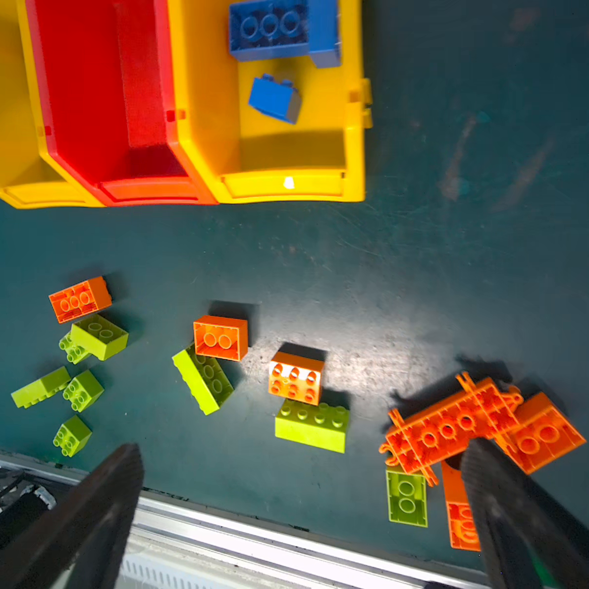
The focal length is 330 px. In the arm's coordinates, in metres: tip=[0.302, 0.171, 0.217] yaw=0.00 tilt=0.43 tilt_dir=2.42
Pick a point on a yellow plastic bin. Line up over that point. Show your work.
Yellow plastic bin: pixel (260, 158)
Spot straight below the gripper: (362, 289)
Gap right in the picture ≈ -0.090 m
Gap up in the picture ≈ 0.104 m
Picture right, in the arm's axes = (cos(yaw), sin(yaw)) = (cos(0.00), sin(0.00)) = (1.000, 0.000)
Picture up, in the arm's axes = (-sin(yaw), cos(yaw)) = (0.000, 1.000)
Move = gap right · picture right + gap up · picture up = -0.090 · (1.000, 0.000) + 0.104 · (0.000, 1.000) = (-0.090, 0.104) m
Target = tip + move = (0.302, 0.171) + (-0.090, 0.104) = (0.212, 0.275) m
Distance to move = √((-0.090)² + 0.104²) = 0.138 m
Already lined up (within 0.02 m)? 0.138 ≥ 0.02, so no
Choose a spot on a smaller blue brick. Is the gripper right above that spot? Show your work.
Smaller blue brick: pixel (273, 99)
Spot straight below the gripper: (362, 289)
Gap right in the picture ≈ -0.067 m
Gap up in the picture ≈ 0.138 m
Picture right, in the arm's axes = (cos(yaw), sin(yaw)) = (cos(0.00), sin(0.00)) = (1.000, 0.000)
Picture up, in the arm's axes = (-sin(yaw), cos(yaw)) = (0.000, 1.000)
Move = gap right · picture right + gap up · picture up = -0.067 · (1.000, 0.000) + 0.138 · (0.000, 1.000) = (-0.067, 0.138) m
Target = tip + move = (0.302, 0.171) + (-0.067, 0.138) = (0.235, 0.309) m
Distance to move = √((-0.067)² + 0.138²) = 0.153 m
Lined up (within 0.02 m)? 0.153 ≥ 0.02, so no
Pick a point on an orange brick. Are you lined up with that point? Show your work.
Orange brick: pixel (83, 299)
Spot straight below the gripper: (362, 289)
Gap right in the picture ≈ -0.295 m
Gap up in the picture ≈ -0.028 m
Picture right, in the arm's axes = (cos(yaw), sin(yaw)) = (cos(0.00), sin(0.00)) = (1.000, 0.000)
Picture up, in the arm's axes = (-sin(yaw), cos(yaw)) = (0.000, 1.000)
Move = gap right · picture right + gap up · picture up = -0.295 · (1.000, 0.000) + (-0.028) · (0.000, 1.000) = (-0.295, -0.028) m
Target = tip + move = (0.302, 0.171) + (-0.295, -0.028) = (0.007, 0.143) m
Distance to move = √((-0.295)² + (-0.028)²) = 0.296 m
Lined up (within 0.02 m)? 0.296 ≥ 0.02, so no
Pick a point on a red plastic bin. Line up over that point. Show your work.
Red plastic bin: pixel (99, 41)
Spot straight below the gripper: (362, 289)
Gap right in the picture ≈ -0.231 m
Gap up in the picture ≈ 0.197 m
Picture right, in the arm's axes = (cos(yaw), sin(yaw)) = (cos(0.00), sin(0.00)) = (1.000, 0.000)
Picture up, in the arm's axes = (-sin(yaw), cos(yaw)) = (0.000, 1.000)
Move = gap right · picture right + gap up · picture up = -0.231 · (1.000, 0.000) + 0.197 · (0.000, 1.000) = (-0.231, 0.197) m
Target = tip + move = (0.302, 0.171) + (-0.231, 0.197) = (0.071, 0.368) m
Distance to move = √((-0.231)² + 0.197²) = 0.304 m
Already lined up (within 0.02 m)? 0.304 ≥ 0.02, so no
